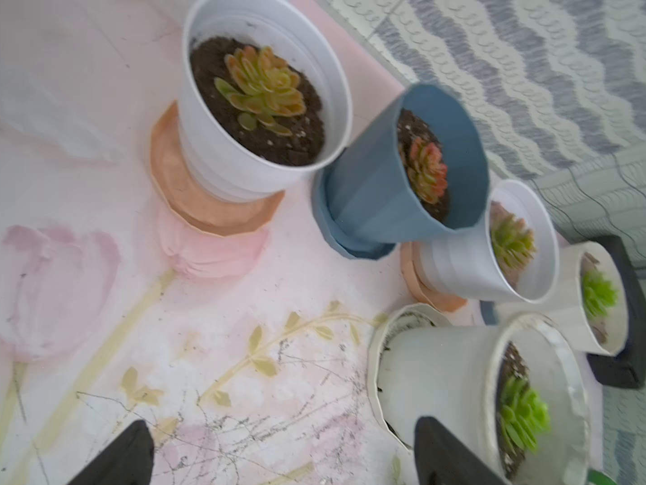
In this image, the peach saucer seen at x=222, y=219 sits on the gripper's left.
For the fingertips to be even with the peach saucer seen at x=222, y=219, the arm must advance 227 millimeters.
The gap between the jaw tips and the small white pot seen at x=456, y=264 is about 318 millimeters.
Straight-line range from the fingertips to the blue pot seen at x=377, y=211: 233 millimeters.
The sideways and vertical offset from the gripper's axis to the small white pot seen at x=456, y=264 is 195 millimeters to the right and 67 millimeters down.
